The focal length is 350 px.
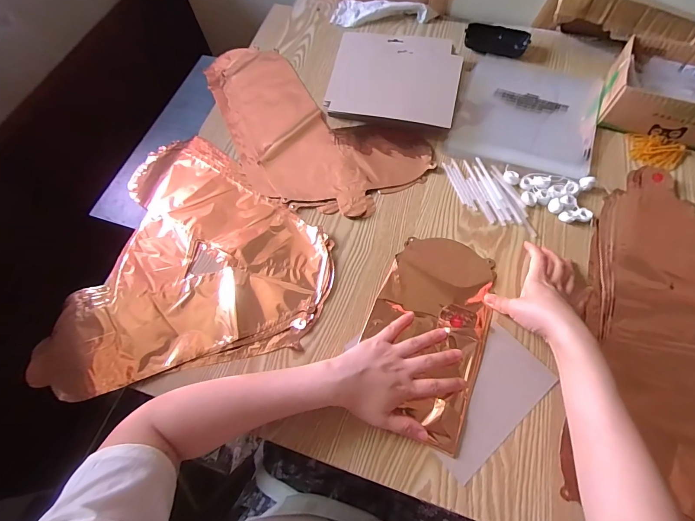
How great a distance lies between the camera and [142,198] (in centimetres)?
56.3

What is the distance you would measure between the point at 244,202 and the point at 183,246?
0.363 feet

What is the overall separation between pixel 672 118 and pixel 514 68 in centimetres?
25.0

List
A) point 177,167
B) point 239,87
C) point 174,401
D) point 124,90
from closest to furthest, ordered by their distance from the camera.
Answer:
1. point 174,401
2. point 177,167
3. point 239,87
4. point 124,90

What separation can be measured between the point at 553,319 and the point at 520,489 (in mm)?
184

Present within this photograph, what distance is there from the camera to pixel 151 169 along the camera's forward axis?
1.914 feet

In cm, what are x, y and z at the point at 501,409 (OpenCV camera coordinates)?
(17.7, 17.1, 40.4)

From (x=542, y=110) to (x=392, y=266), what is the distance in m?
0.37

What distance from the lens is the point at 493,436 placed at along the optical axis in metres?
0.39

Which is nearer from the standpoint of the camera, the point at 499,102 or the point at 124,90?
the point at 499,102

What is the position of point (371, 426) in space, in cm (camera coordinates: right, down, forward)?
(2.7, 19.1, 40.1)

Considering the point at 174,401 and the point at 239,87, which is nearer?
the point at 174,401

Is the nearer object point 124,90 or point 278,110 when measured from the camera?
point 278,110

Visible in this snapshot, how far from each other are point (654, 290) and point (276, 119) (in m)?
0.61

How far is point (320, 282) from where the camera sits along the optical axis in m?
0.47

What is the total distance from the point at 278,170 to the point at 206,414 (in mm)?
371

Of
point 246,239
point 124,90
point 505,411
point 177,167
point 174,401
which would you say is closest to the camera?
point 174,401

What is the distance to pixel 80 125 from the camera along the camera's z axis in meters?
0.63

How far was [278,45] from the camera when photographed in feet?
2.24

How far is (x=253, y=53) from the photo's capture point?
68.1 centimetres

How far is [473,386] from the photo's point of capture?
1.358ft

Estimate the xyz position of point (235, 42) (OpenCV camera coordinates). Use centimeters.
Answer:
(-33.6, -65.8, 102.3)

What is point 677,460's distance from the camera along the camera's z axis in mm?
376
